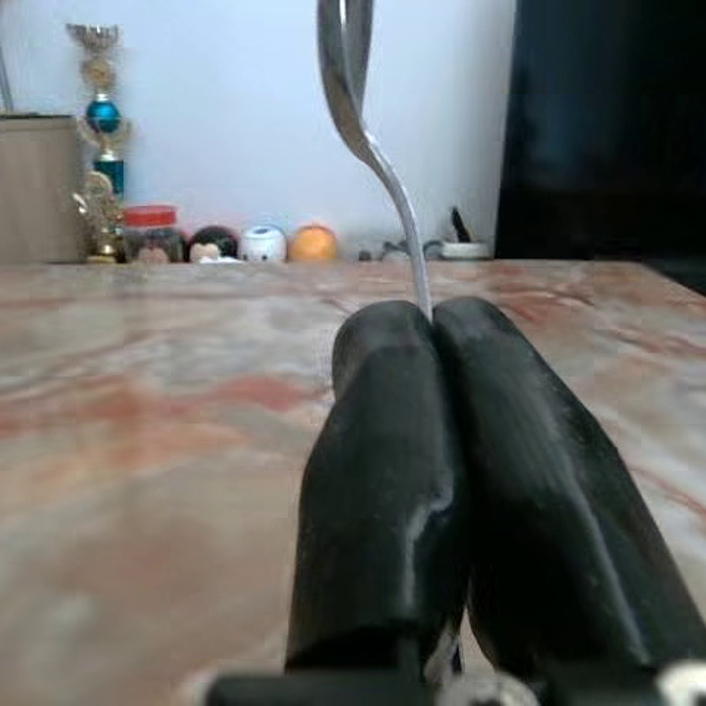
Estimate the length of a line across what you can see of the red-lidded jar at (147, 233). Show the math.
Actual span ≈ 10.0 cm
Endpoints: (124, 233), (180, 233)
Span in the image = 180 - 124 = 56 px
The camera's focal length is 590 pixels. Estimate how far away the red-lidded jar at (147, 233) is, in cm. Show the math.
Depth = focal length × actual span / span in the image = 590 × 10.0 / 56 = 105.4 cm
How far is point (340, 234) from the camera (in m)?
1.28
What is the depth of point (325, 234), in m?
1.22
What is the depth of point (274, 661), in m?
0.20
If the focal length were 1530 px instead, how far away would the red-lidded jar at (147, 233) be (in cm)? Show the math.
Depth = focal length × actual span / span in the image = 1530 × 10.0 / 56 = 273.2 cm
